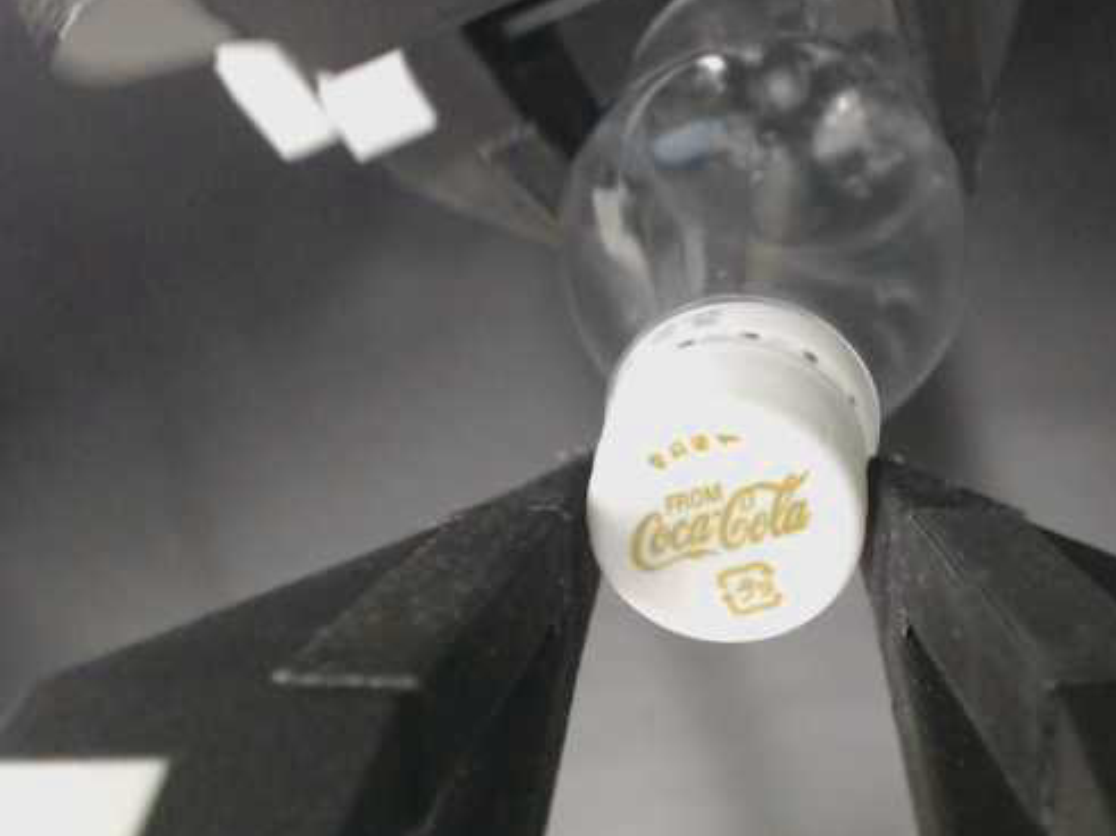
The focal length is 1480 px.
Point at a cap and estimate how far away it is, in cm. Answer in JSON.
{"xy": [739, 435], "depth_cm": 15.6}
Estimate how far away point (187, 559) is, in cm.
41.6
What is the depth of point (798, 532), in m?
0.159
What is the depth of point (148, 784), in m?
0.080
